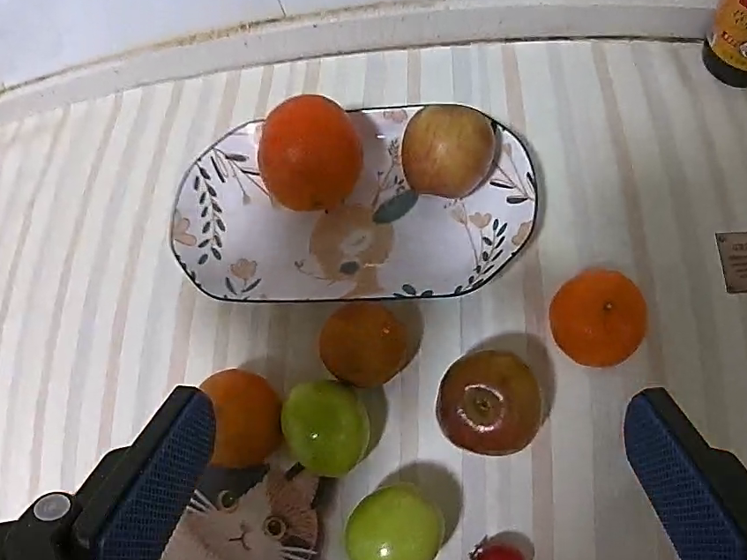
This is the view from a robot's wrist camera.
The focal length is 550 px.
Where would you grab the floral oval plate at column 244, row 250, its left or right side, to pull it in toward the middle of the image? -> Right.
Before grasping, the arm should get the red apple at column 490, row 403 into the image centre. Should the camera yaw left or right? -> Right.
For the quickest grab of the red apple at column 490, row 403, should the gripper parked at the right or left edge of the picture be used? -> Right.
